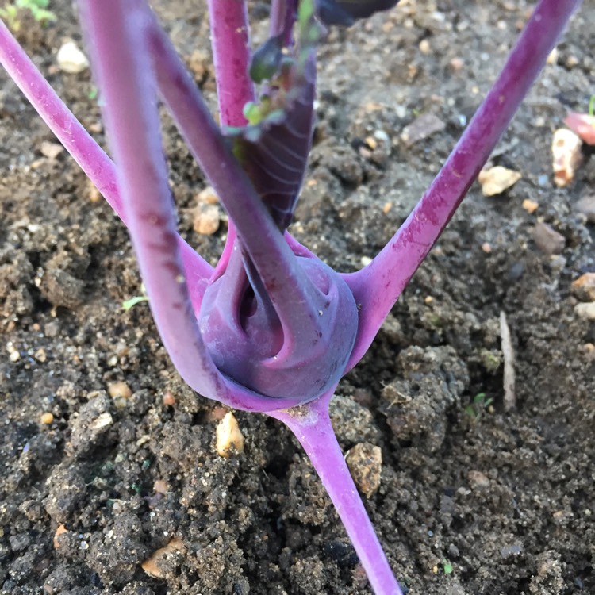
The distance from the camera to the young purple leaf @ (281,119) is 27.5 centimeters.
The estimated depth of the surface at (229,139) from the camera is 28.4 centimeters.
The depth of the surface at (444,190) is 31.6 centimeters.
